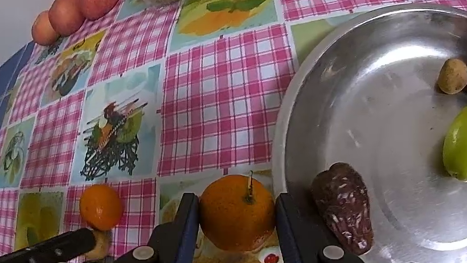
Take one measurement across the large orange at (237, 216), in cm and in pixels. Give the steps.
Real size ≈ 3.5 cm
Endpoints: (237, 174), (237, 253)
Size in the image = 253 - 174 = 79 px
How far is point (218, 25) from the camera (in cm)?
26.7
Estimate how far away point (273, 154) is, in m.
0.159
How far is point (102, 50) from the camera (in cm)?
33.9
